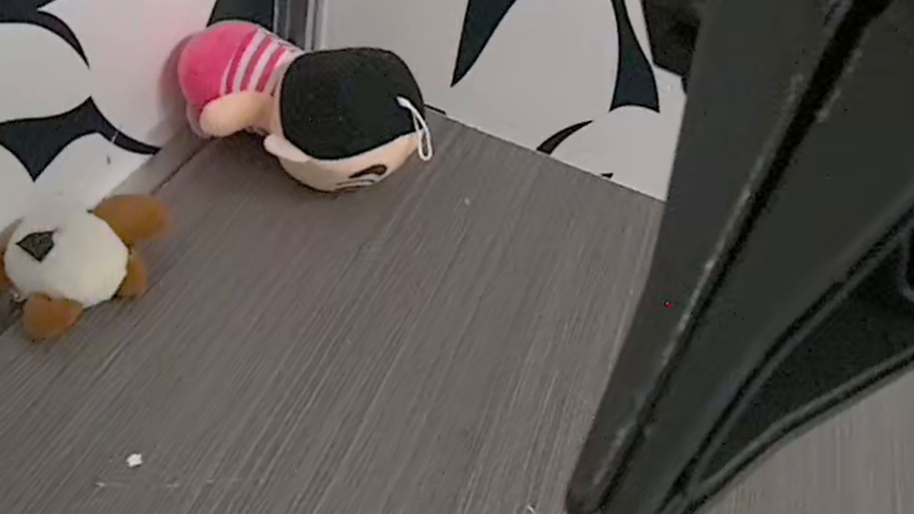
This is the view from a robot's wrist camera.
<question>I'm curious how long the pink-striped doll seen at (332, 108) is.</question>
<answer>about 7.2 in</answer>
<question>Estimate the pink-striped doll seen at (332, 108)'s real width, not how big it looks in the image.</question>
<answer>about 3.1 in</answer>
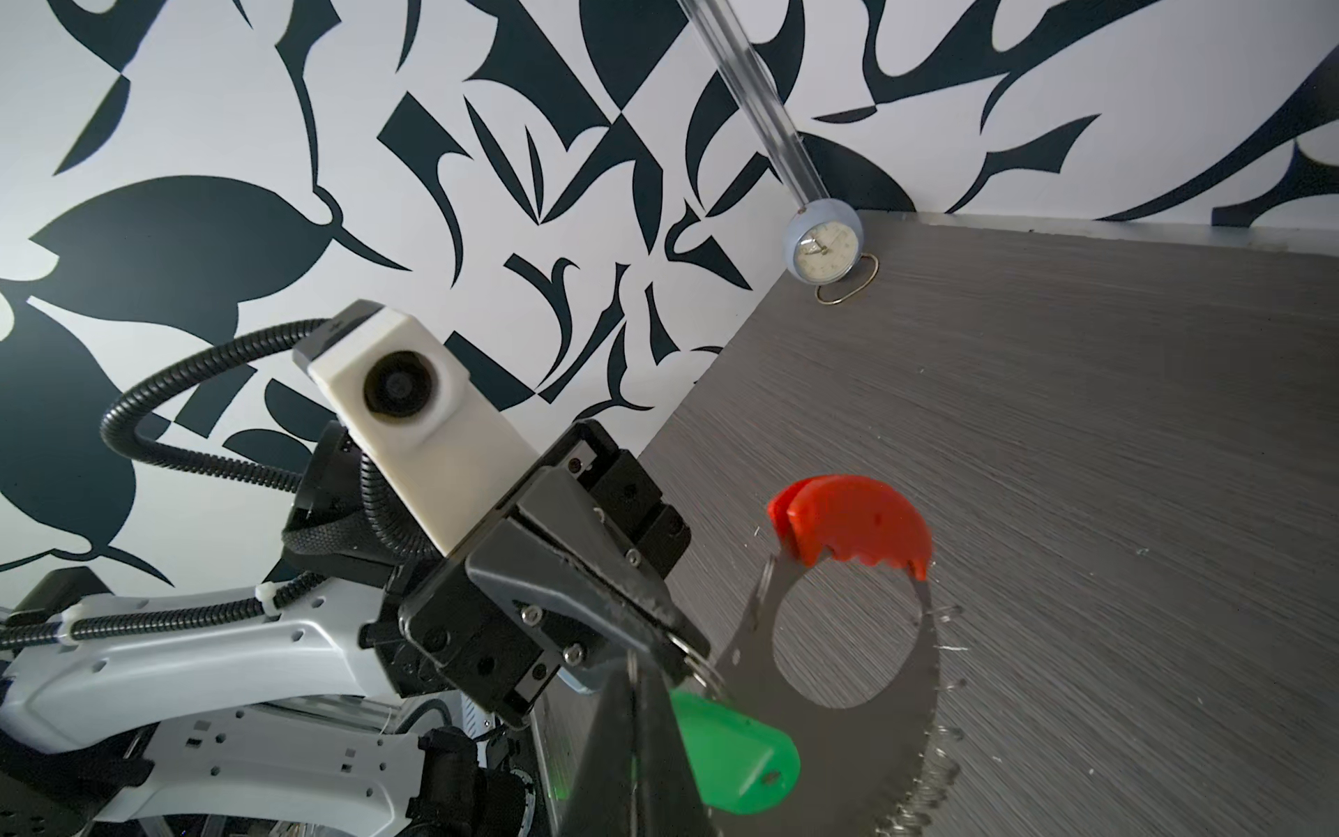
<question>Estimate the small clock seen at (825, 234)'s real width, not how big it looks in the image.</question>
<answer>about 3.4 in</answer>
